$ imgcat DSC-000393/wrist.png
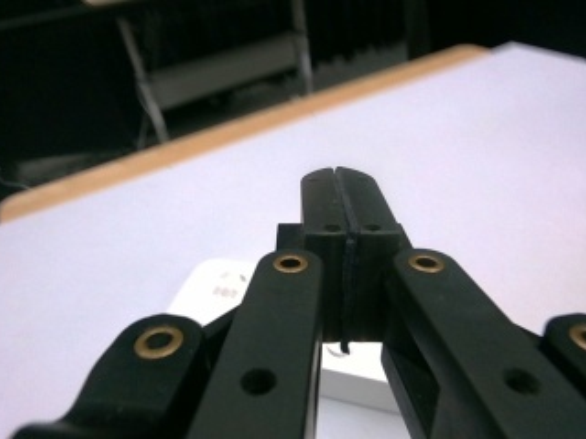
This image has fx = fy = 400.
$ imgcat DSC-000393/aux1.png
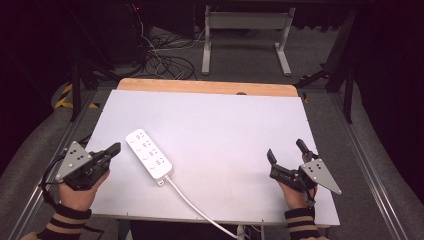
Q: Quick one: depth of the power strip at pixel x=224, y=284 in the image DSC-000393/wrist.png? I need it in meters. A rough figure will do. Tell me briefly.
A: It's about 0.28 m away.
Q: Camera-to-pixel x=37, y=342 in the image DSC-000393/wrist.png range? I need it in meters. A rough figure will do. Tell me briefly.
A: Roughly 0.30 m.
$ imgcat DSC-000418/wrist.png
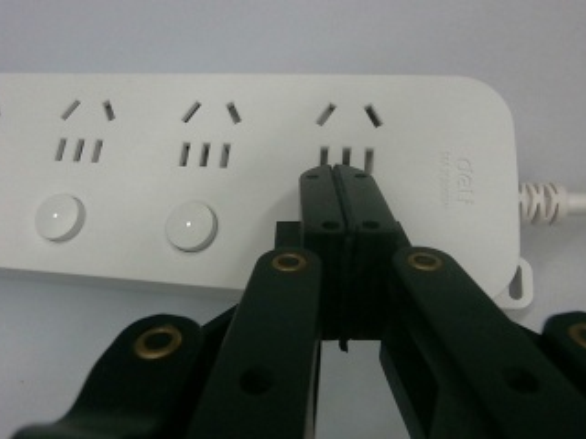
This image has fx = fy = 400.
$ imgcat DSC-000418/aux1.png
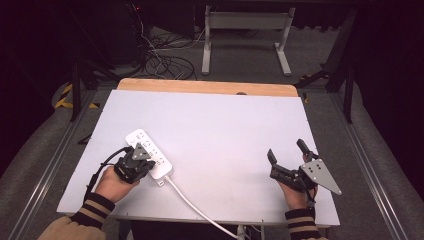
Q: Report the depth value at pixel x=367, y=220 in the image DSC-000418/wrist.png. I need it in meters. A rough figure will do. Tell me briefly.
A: Looks like 0.08 m.
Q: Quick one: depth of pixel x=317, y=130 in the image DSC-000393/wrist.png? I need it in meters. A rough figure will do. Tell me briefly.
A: Pixel x=317, y=130 in the image DSC-000393/wrist.png sits about 0.51 m away.
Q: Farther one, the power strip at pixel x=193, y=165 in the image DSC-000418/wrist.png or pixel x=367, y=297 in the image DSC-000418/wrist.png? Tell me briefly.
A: The power strip at pixel x=193, y=165 in the image DSC-000418/wrist.png is farther.
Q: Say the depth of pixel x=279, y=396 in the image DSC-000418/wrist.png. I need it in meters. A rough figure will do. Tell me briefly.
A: It's about 0.05 m away.
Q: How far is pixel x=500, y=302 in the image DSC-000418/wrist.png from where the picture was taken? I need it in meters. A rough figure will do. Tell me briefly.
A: About 0.12 m from the camera.
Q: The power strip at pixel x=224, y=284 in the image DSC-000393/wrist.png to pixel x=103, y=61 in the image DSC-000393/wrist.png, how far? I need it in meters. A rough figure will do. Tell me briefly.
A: I get 1.88 m.
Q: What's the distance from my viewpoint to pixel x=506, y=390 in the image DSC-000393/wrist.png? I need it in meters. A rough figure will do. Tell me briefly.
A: About 0.05 m.
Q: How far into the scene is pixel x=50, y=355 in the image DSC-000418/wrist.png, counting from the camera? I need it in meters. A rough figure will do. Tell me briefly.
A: I'd say 0.14 m.
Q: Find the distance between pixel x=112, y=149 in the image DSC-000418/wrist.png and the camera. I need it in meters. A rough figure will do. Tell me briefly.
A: Pixel x=112, y=149 in the image DSC-000418/wrist.png sits about 0.13 m away.
